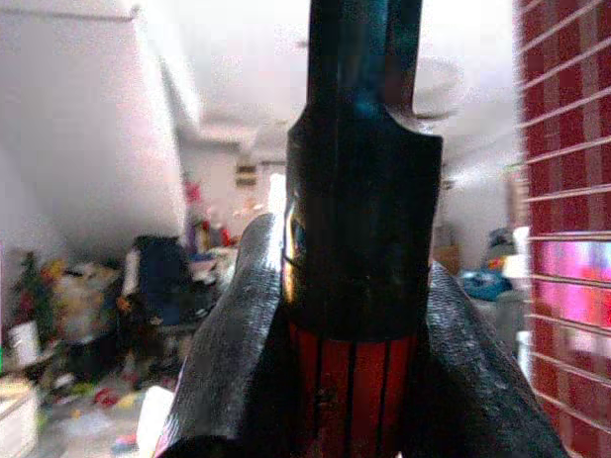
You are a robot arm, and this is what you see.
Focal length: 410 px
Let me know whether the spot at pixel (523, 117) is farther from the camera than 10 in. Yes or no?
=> yes
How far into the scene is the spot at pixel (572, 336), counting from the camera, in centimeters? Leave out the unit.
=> 44.5
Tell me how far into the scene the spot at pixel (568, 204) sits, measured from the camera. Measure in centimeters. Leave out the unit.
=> 45.9
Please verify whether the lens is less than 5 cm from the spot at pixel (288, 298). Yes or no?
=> no
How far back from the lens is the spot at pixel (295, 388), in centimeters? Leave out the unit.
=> 6.0
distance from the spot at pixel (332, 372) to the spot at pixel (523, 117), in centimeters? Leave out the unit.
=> 57.4
